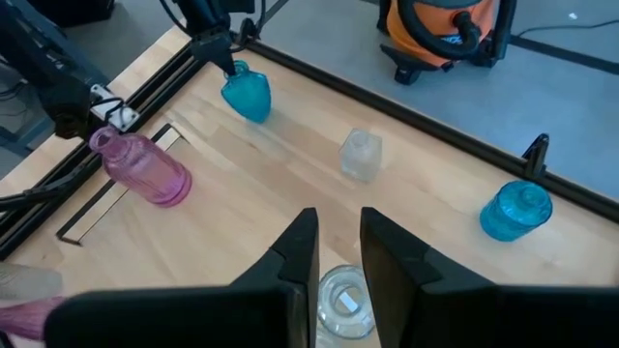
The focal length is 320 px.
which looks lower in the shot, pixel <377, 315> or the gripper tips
Pixel <377, 315> is lower in the shot.

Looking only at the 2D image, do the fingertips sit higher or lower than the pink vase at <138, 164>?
The fingertips are lower in the 2D image.

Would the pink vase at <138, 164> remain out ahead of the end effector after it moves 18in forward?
No.

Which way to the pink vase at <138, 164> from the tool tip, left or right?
Left for the pink vase at <138, 164>.

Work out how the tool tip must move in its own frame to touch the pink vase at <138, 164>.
It's 7.8in left, 2.3in down and 9.1in forward in the gripper's frame.

